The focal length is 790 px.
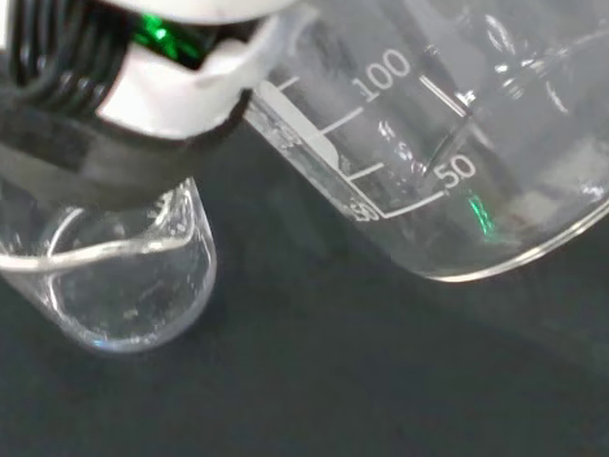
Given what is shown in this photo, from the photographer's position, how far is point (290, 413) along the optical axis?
0.281m

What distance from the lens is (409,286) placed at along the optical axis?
299mm

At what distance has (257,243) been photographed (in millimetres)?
306

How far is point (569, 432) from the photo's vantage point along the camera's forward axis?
0.277 meters

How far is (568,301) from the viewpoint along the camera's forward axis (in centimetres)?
29.5

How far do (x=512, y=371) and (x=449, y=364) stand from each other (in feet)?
0.073

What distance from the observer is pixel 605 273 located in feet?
0.982

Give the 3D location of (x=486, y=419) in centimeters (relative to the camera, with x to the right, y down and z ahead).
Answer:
(6.4, 6.7, 27.9)

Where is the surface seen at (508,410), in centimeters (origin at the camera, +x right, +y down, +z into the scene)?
(7.2, 6.4, 28.0)

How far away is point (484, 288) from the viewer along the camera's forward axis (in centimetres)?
29.8

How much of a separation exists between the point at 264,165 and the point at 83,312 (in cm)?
9.0

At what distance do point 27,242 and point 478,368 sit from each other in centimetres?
17.7

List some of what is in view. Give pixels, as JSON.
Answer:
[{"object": "clear glass beaker", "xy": [503, 104]}]

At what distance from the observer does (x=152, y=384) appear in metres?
0.285

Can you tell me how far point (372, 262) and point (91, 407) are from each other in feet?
0.375
